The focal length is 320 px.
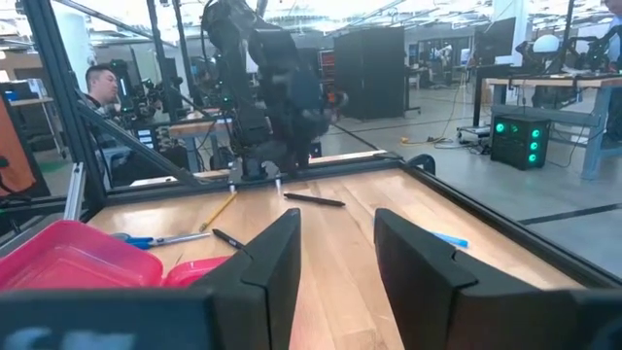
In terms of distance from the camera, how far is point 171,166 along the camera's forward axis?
767 millimetres

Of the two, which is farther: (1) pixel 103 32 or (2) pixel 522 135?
(1) pixel 103 32

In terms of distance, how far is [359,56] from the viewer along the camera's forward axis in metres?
5.086

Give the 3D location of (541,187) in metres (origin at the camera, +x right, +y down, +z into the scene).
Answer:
(2.096, 0.101, 2.819)

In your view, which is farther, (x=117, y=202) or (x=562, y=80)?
(x=562, y=80)

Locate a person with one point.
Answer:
(97, 87)

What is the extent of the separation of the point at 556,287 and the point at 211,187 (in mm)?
666

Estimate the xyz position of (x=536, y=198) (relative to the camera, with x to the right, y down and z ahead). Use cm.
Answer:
(190.4, 19.2, 261.6)

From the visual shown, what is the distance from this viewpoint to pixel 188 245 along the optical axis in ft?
1.677

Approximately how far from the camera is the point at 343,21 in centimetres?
482.8

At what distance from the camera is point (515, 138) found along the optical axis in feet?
10.841

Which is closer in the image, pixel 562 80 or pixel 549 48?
pixel 562 80

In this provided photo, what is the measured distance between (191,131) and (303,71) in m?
1.891

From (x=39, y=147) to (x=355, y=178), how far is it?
4.969 metres

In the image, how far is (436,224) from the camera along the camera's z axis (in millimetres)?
509

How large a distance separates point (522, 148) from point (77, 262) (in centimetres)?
380.2

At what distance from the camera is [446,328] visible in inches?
2.37

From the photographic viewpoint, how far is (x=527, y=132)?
10.365 feet
